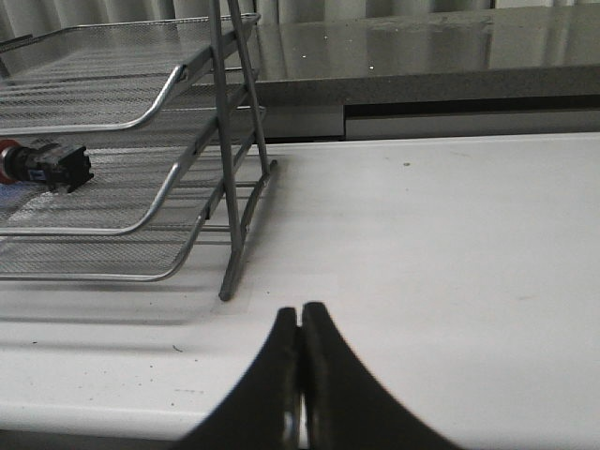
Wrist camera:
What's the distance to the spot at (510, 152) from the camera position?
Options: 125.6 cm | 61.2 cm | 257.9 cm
61.2 cm
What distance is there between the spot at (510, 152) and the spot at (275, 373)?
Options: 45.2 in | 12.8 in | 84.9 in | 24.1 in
24.1 in
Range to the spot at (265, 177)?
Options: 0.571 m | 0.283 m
0.571 m
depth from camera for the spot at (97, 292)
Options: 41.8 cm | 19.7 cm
41.8 cm
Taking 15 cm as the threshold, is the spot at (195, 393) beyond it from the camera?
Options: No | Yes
Yes
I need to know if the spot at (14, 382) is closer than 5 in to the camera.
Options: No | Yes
No
